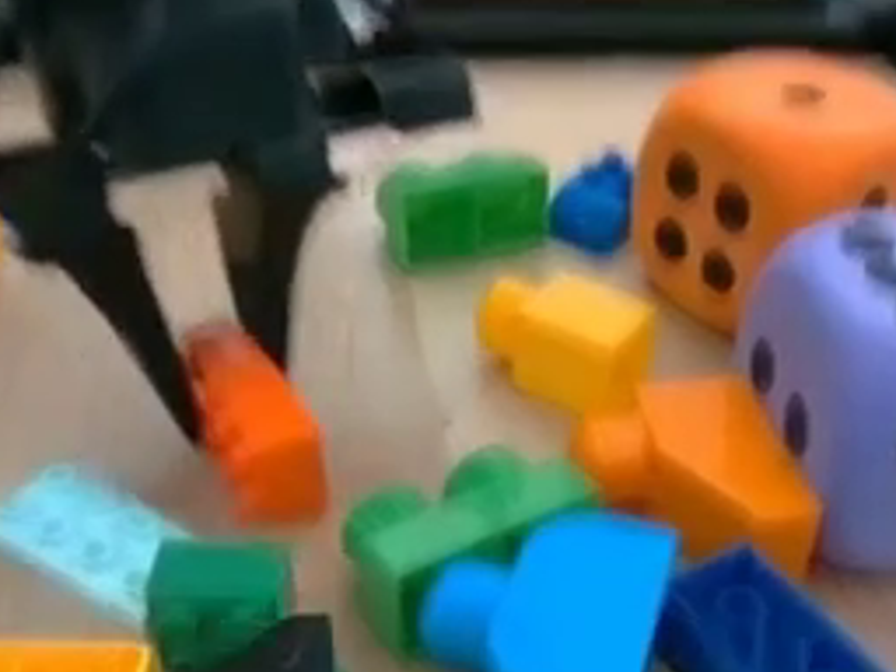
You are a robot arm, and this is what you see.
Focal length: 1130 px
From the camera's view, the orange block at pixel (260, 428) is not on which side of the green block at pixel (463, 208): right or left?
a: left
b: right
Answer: b
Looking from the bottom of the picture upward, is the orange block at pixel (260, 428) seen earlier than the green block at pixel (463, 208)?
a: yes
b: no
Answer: a
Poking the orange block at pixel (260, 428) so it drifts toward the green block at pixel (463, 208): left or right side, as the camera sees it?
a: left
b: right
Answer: a
